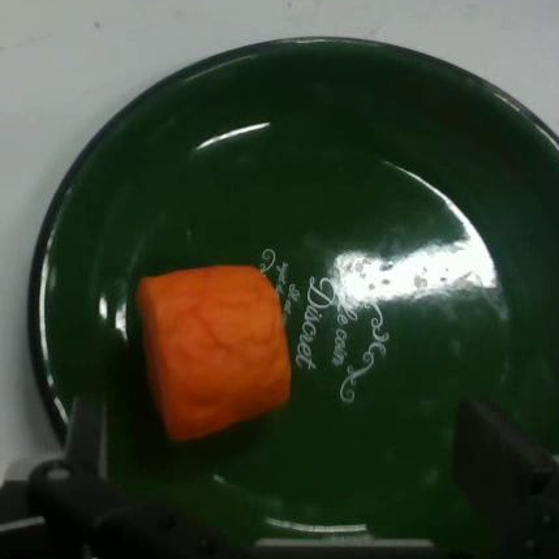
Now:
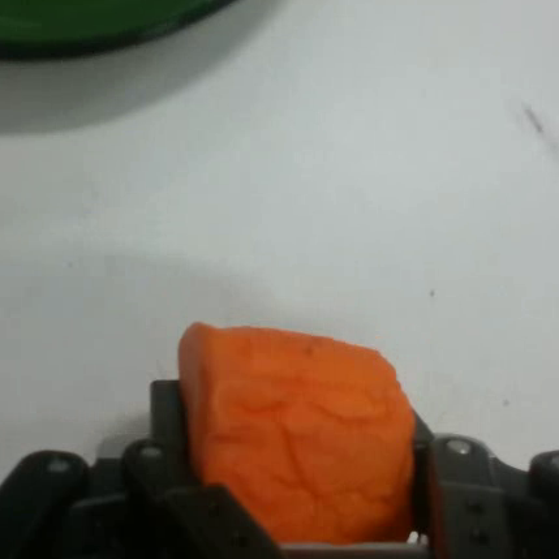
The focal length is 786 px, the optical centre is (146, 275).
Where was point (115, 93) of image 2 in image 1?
out of view
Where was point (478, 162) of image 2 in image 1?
out of view
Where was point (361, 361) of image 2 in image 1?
moved
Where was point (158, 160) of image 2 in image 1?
out of view
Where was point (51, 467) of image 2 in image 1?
on the gripper
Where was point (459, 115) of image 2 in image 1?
out of view
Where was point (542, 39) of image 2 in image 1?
out of view
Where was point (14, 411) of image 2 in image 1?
out of view
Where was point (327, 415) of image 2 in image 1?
moved
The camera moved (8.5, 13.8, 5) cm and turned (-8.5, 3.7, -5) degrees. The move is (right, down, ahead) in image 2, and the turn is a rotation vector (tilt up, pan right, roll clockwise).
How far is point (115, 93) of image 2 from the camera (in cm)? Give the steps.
In image 1: out of view, so can't triangulate
Depth ≈ 25.9 cm
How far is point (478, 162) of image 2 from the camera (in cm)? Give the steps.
In image 1: out of view, so can't triangulate
Depth ≈ 25.3 cm
